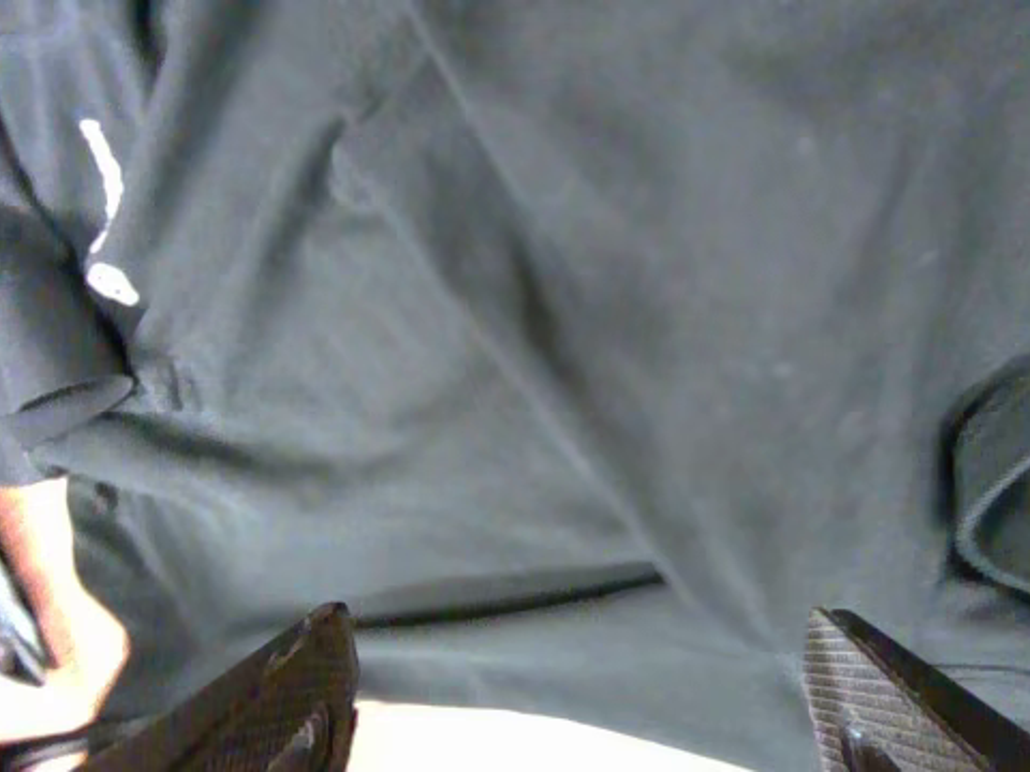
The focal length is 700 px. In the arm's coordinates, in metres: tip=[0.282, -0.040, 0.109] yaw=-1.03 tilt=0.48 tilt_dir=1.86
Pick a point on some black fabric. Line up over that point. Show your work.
Black fabric: at (657, 299)
Where the gripper would land: (792, 390)
Gap right in the picture ≈ -0.042 m
Gap up in the picture ≈ 0.023 m
Picture right, in the arm's axes = (cos(yaw), sin(yaw)) = (cos(-1.03), sin(-1.03)) = (0.515, -0.857)
Picture up, in the arm's axes = (-sin(yaw), cos(yaw)) = (0.857, 0.515)
Move = gap right * picture right + gap up * picture up = -0.042 * (0.515, -0.857) + 0.023 * (0.857, 0.515) = (-0.002, 0.048) m
Goal = tip + move = (0.282, -0.040) + (-0.002, 0.048) = (0.280, 0.008) m
Distance to move = sqrt((-0.002)^2 + 0.048^2) = 0.048 m
Already lined up (within 0.02 m)? 0.048 >= 0.02, so no
